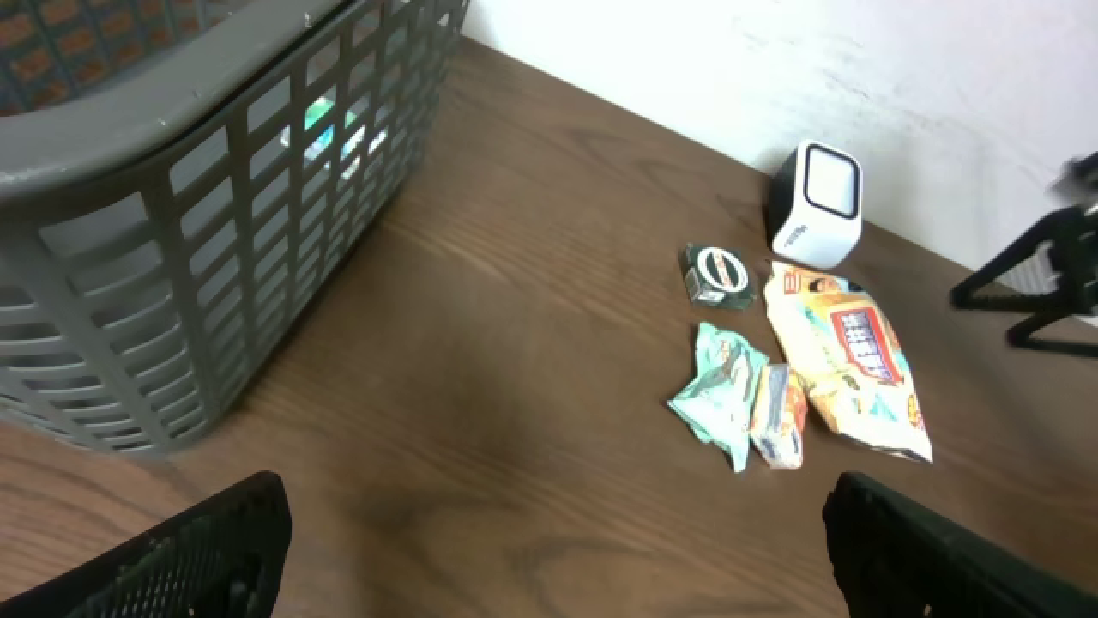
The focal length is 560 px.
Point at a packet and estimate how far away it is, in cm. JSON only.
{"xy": [714, 400], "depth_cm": 44.5}
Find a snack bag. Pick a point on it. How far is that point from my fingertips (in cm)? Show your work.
Where the fingertips would meet: at (547, 507), depth ≈ 9.5 cm
Snack bag: at (829, 323), depth ≈ 55.2 cm
Forward = object depth - fingertip depth = 55.2 - 9.5 = 45.7 cm
Right of the fingertips ≈ 27.5 cm
Down from the fingertips ≈ -2.0 cm
Distance = √(forward² + right² + down²) = √(45.7² + 27.5² + (-2.0)²) = 53.4 cm
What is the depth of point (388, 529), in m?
0.348
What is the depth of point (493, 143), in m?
0.592
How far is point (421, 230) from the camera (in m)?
0.493
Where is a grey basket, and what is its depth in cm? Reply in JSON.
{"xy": [199, 182], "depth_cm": 17.8}
